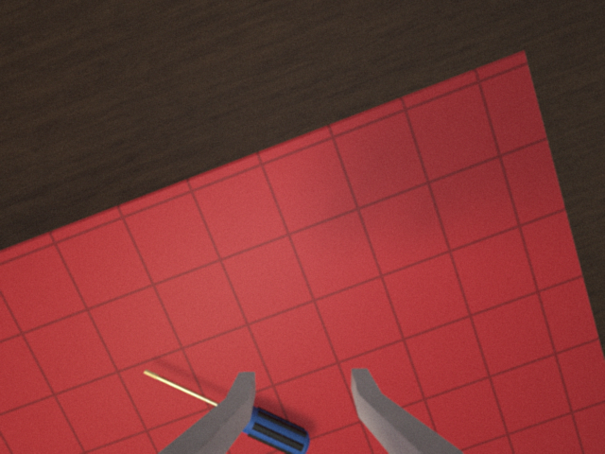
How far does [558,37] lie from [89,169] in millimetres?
1431

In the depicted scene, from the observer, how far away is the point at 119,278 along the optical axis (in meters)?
0.228

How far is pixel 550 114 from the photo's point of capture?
95.6cm

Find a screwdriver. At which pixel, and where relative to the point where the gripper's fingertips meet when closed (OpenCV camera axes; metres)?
(260,425), offset (-0.030, 0.075, 0.091)

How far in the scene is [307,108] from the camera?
94.4 centimetres

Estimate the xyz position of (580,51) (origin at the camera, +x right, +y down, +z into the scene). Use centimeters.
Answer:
(81.2, -51.2, 93.3)

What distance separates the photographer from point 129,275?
22.7 cm

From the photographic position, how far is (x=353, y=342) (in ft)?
0.776

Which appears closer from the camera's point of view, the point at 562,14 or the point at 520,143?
the point at 520,143

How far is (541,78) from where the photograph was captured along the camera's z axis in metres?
0.941

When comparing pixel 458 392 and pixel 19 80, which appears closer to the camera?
pixel 458 392

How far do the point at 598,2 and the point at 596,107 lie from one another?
0.290 meters

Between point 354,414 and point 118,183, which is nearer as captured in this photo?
point 354,414

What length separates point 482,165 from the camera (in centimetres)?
22.0

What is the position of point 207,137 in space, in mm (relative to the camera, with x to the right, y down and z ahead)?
(-283, -266, 951)

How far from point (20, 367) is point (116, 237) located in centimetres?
12.4

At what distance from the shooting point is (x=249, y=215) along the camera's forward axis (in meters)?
0.223

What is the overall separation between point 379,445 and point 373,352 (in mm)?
78
